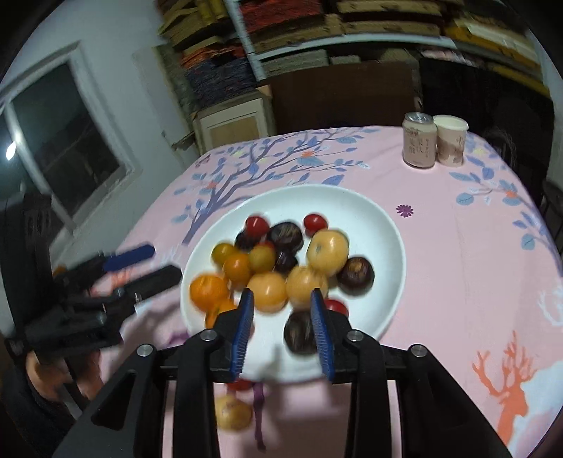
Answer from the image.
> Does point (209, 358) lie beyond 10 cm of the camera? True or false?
False.
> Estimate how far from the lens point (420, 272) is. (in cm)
20.3 cm.
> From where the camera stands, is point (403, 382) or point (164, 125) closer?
Point (403, 382).
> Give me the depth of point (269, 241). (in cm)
25.8 cm.
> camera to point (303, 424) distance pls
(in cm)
13.9 cm.
